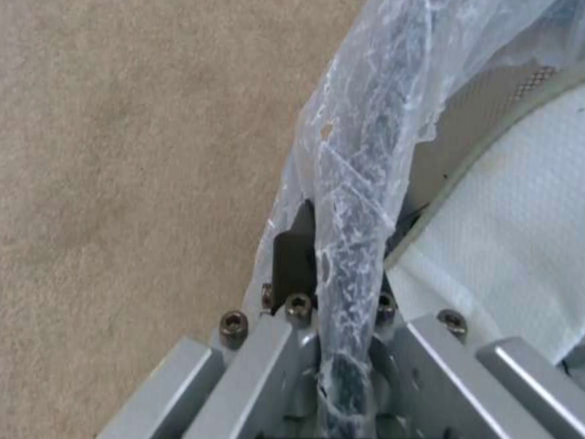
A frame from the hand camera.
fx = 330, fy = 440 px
[request] Say the depth of the spot at pixel (x=2, y=124). Roughly is fine. Use a full sentence.
[reply] In this image, the depth of the spot at pixel (x=2, y=124) is roughly 15 in.
[request] How far away does the spot at pixel (x=46, y=284) sit from the point where this was shot? Roughly is fine. Answer in a sentence.
[reply] The distance from the camera to the spot at pixel (x=46, y=284) comes out to 14 in.
[request] What distance separates the spot at pixel (x=110, y=381) from the camera? Roughly is fine. Use a full sentence.
[reply] Relative to the camera, the spot at pixel (x=110, y=381) sits at a depth of 14 in.
[request] If you measured straight from the spot at pixel (x=46, y=284) to the spot at pixel (x=248, y=228) with a ruler, what would you get? Roughly is fine. Use a full sentence.
[reply] The spot at pixel (x=46, y=284) and the spot at pixel (x=248, y=228) are 9 in apart.
[request] Estimate, in the real 3D scene, the distance from the spot at pixel (x=2, y=124) to the spot at pixel (x=110, y=381). Roughly is fine. Use a full sentence.
[reply] The real-world distance between the spot at pixel (x=2, y=124) and the spot at pixel (x=110, y=381) is approximately 11 in.
[request] From this vantage point, how far off is the spot at pixel (x=248, y=228)? Roughly is fine. Use a full sentence.
[reply] Along the camera's viewing axis, the spot at pixel (x=248, y=228) is 16 in out.
[request] distance from camera to the spot at pixel (x=97, y=245)? Roughly is fine. Use a full sentence.
[reply] In this image, the depth of the spot at pixel (x=97, y=245) is roughly 15 in.
[request] Report the depth value at the spot at pixel (x=23, y=194). Roughly is fine. Use a full sentence.
[reply] Relative to the camera, the spot at pixel (x=23, y=194) sits at a depth of 15 in.
